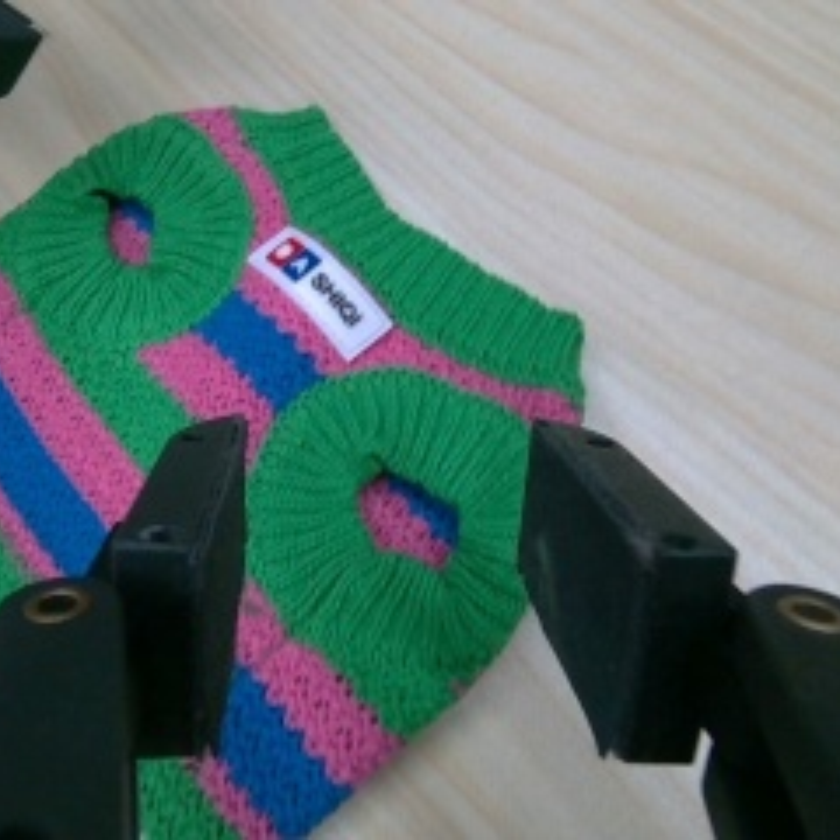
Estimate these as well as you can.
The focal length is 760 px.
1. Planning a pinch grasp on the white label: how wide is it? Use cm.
1.5 cm
